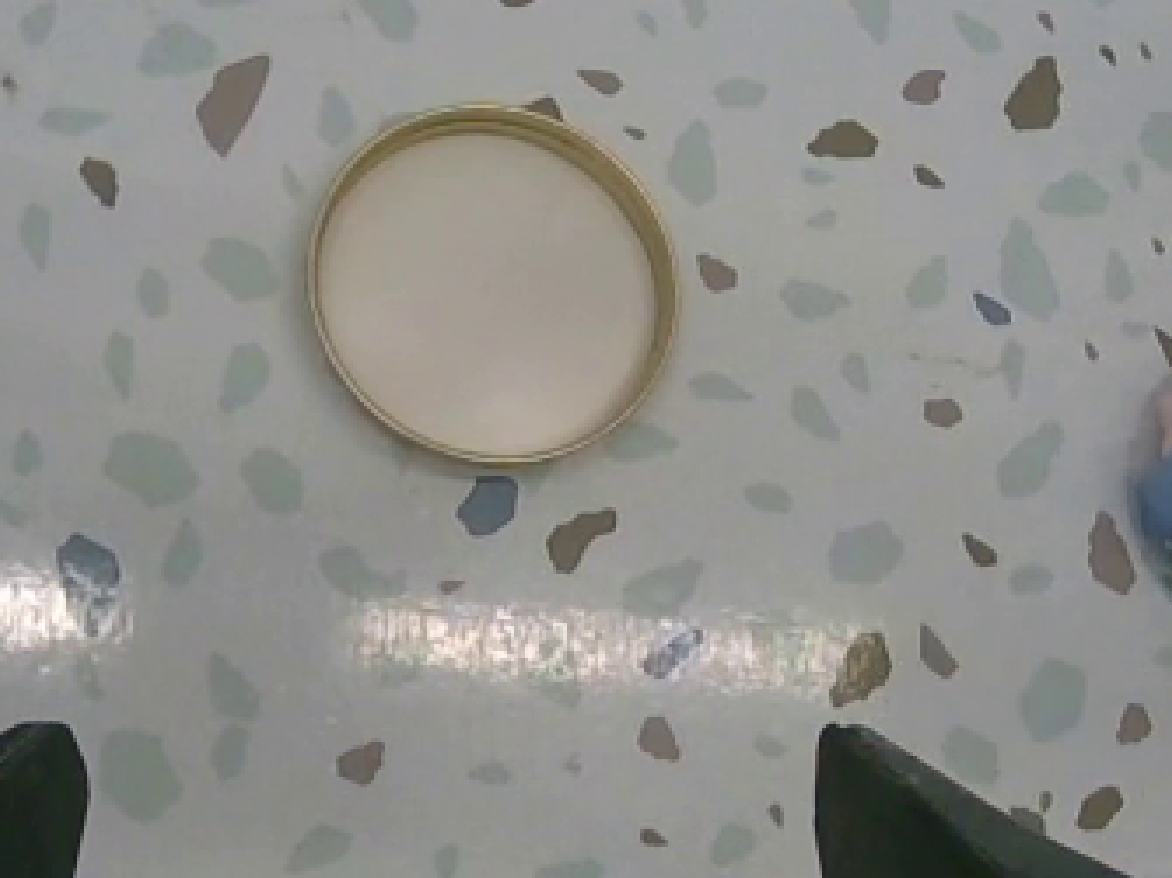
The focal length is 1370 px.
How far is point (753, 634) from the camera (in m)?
0.32
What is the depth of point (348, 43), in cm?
32.6
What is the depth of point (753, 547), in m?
0.32
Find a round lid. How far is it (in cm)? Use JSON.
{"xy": [491, 264], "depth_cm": 32.0}
